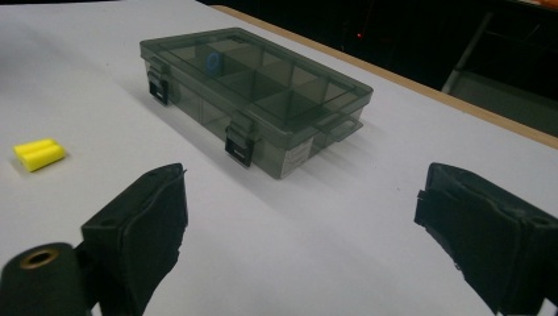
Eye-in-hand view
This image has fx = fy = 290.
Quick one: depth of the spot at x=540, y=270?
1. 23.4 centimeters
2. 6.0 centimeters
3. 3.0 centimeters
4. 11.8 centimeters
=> 2
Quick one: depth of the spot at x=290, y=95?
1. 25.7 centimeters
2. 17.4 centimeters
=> 1
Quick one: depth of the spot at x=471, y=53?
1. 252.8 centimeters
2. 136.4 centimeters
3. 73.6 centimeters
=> 2
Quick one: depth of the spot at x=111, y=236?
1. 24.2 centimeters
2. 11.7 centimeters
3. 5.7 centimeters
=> 3
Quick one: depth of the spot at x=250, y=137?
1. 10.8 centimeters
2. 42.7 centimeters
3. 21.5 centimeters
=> 3
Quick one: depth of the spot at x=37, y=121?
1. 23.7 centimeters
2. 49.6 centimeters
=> 1
